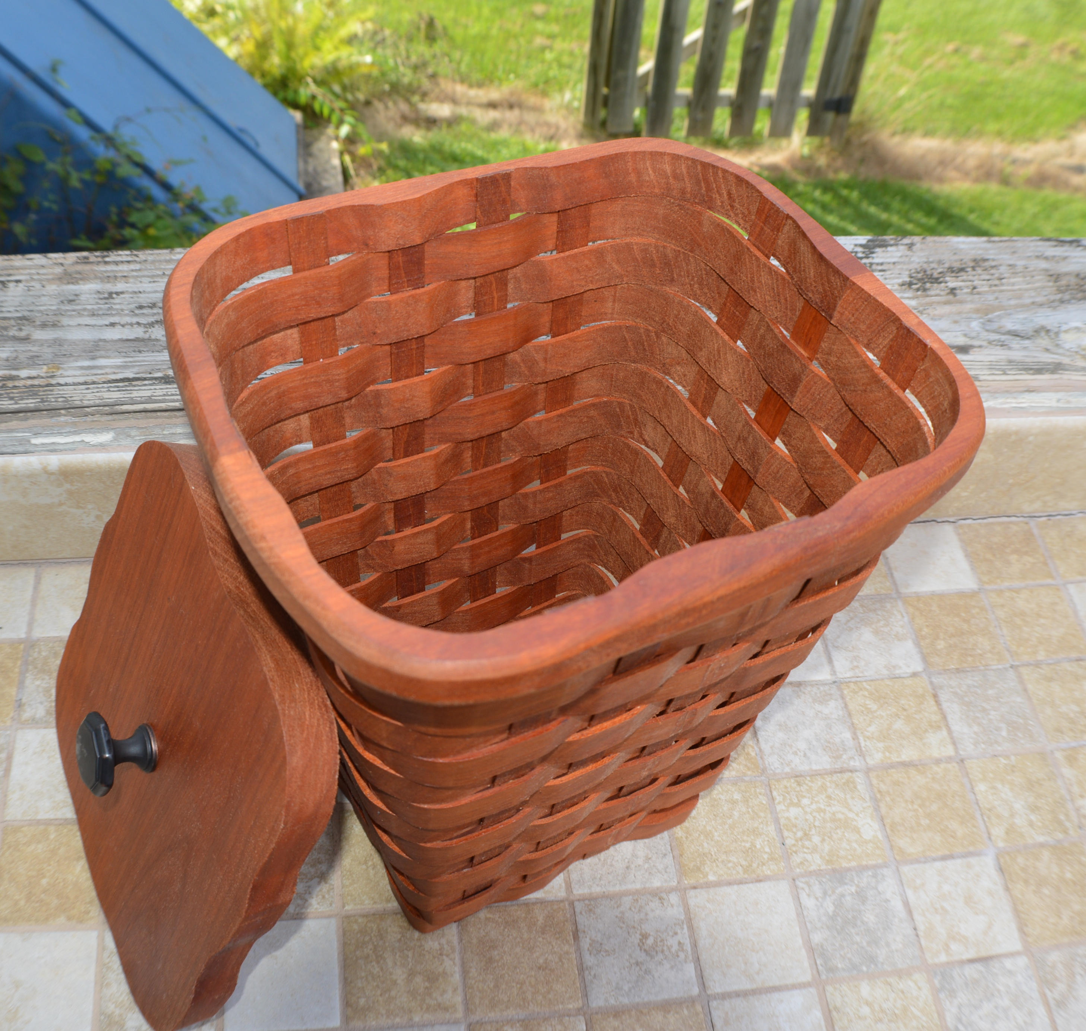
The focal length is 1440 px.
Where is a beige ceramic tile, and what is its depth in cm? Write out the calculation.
Position in the image: (747, 936)
Edge pixels: (690, 891), (804, 982)
Size in pixels = √((804 - 690)² + (982 - 891)²) = 146 px
Physical size ≈ 7.2 cm
Depth = focal length · physical size / size in pixels = 1440 · 7.2 / 146 = 71.0 cm
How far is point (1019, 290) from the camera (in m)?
0.90
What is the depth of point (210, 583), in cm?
55.4
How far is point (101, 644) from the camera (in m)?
0.65
